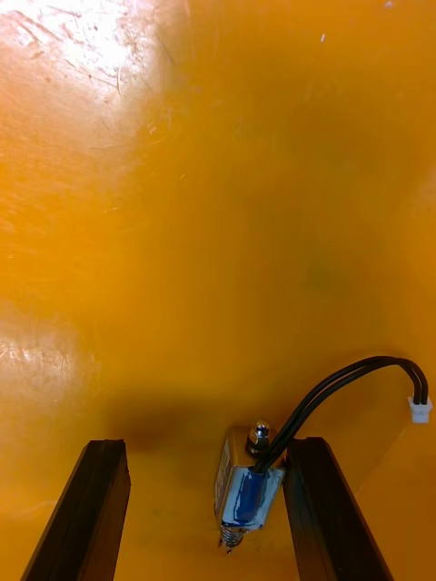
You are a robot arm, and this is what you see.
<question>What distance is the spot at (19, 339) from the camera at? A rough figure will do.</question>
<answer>It's roughly 9 cm from the lens.</answer>
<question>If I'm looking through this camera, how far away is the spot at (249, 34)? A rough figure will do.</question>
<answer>It's 7 cm away.</answer>
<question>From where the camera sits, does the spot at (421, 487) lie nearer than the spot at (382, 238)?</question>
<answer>No.</answer>
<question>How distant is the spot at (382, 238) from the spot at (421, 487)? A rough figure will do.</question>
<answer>Roughly 8 cm.</answer>
